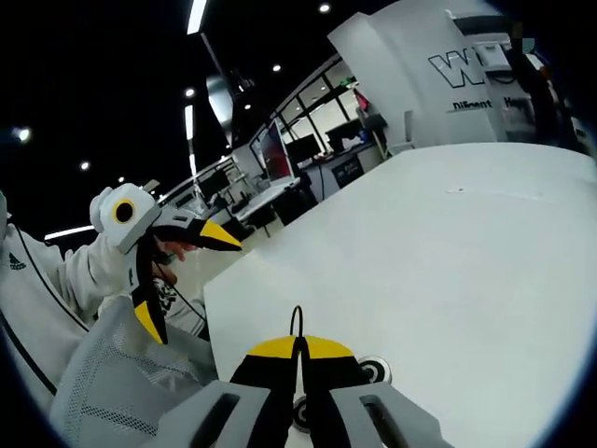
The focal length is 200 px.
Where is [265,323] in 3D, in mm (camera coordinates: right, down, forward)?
(-56, 134, 289)

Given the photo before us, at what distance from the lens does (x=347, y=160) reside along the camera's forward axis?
6.679 ft

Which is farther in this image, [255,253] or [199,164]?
[199,164]

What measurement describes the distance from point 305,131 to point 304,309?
439.3 centimetres

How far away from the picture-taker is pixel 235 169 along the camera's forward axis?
4.222 metres

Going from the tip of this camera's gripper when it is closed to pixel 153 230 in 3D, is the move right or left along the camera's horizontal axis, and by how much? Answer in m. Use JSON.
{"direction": "left", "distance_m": 0.185}

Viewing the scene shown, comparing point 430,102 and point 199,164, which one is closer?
point 430,102

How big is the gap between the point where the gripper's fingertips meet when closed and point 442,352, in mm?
138

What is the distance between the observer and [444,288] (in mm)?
187

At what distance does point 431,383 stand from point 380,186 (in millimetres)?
592

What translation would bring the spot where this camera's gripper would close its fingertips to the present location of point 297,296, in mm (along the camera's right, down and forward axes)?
(-10, 34, 190)

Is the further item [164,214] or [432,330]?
[164,214]

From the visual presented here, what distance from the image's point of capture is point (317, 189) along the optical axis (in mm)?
2061

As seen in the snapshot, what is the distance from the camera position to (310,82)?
9.820ft

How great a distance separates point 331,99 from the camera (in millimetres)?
2944

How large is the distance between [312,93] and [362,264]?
4068 mm

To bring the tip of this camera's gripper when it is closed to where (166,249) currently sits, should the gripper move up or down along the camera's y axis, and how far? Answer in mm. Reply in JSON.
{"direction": "up", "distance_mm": 45}

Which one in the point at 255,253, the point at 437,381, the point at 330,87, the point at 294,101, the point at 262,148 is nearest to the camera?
the point at 437,381

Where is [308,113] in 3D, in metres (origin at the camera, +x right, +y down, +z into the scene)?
(0.155, -2.615, 3.535)

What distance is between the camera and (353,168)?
6.823 feet

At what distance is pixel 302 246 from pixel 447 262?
0.322m

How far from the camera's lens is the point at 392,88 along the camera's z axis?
1.519 m

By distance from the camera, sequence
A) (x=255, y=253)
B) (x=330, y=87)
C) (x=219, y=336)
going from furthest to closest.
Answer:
(x=330, y=87) > (x=255, y=253) > (x=219, y=336)

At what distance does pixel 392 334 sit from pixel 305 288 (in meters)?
0.173

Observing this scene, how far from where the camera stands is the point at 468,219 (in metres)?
0.253

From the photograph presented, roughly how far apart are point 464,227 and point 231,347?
428 mm

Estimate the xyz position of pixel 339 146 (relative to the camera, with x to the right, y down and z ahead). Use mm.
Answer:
(486, -1176, 2289)
